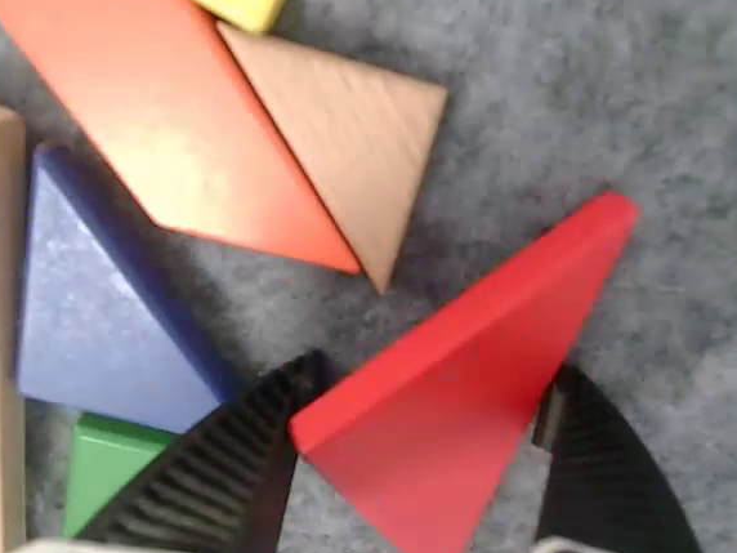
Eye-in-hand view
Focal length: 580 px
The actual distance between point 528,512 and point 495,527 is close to 9 mm.
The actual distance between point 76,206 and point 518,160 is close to 74 mm.
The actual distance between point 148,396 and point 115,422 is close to 12 mm.
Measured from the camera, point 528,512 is 133 mm away.
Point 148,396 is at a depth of 112 mm.
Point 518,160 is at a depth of 100 mm.
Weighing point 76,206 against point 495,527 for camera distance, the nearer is point 76,206.
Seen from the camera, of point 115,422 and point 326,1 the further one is point 115,422.
